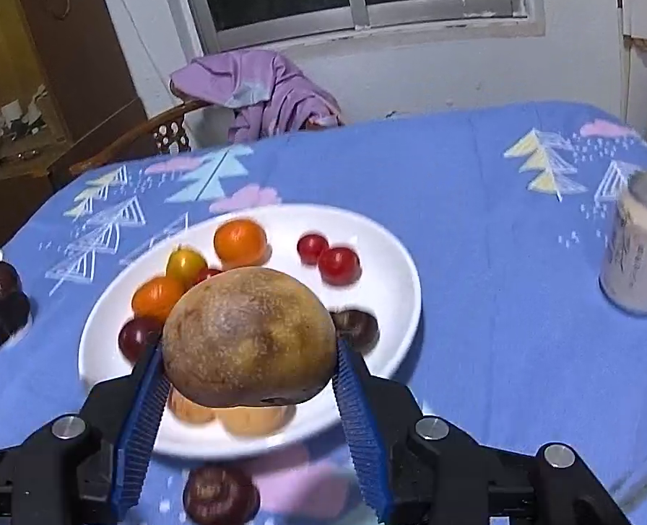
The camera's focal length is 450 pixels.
The surface at x=72, y=294 nearer to the lens than the surface at x=429, y=321?
no

how far the surface at x=572, y=290 from the surface at x=14, y=199
Answer in cm.
About 133cm, straight-line.

How far into the scene is the surface at x=551, y=69, counting from the camera (cm)?
The depth is 119cm.

Along the viewing direction, how far away is the surface at x=14, y=199 (cm)?
Estimated at 105cm.

Based on this photo, what's the distance between the surface at x=630, y=192 and the surface at x=429, y=321 (cm)?
Estimated: 18cm.

Tell me the distance from the viewpoint to the surface at x=630, y=192. Answer in cm.
Close to 26cm.

